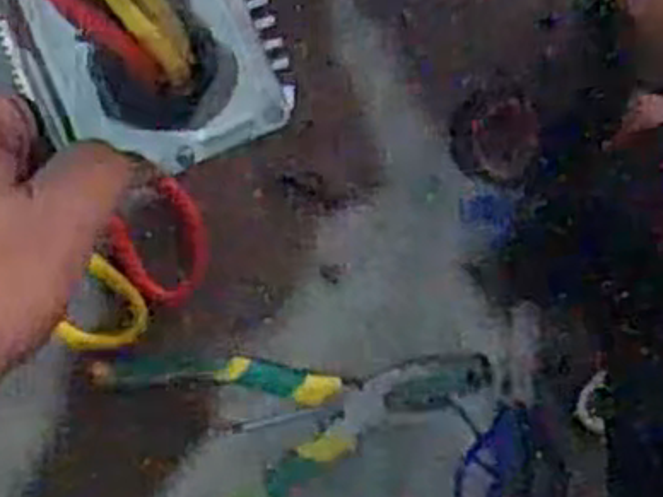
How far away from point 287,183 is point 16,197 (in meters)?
0.423

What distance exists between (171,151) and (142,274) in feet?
1.115

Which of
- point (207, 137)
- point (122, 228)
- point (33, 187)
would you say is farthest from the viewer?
point (122, 228)

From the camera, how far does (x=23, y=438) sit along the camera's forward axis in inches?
27.43

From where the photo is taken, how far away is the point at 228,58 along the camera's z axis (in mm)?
362

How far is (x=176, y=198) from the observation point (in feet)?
2.268

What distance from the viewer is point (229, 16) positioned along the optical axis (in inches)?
14.24

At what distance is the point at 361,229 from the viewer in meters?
0.727

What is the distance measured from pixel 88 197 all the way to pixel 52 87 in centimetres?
5.3

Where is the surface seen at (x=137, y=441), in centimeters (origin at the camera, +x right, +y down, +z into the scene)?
(-11.1, 11.1, 70.5)

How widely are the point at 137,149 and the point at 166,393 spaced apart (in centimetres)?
37.0

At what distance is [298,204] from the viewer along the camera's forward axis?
71.9 centimetres

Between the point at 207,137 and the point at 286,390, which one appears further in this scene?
the point at 286,390

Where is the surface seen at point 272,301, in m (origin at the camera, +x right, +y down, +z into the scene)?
(-0.034, 0.031, 0.723)

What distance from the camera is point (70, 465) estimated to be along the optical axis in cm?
70.2

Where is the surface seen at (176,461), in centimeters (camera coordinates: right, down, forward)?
(-8.9, 12.4, 71.3)

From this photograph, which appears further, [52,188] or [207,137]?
[207,137]

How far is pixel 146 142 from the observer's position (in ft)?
1.164

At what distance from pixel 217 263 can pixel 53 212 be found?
0.408m

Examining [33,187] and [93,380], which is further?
[93,380]

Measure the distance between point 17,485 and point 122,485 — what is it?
5.9 centimetres

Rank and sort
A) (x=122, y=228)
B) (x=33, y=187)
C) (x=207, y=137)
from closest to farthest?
(x=33, y=187), (x=207, y=137), (x=122, y=228)

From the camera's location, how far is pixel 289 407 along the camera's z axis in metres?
0.729
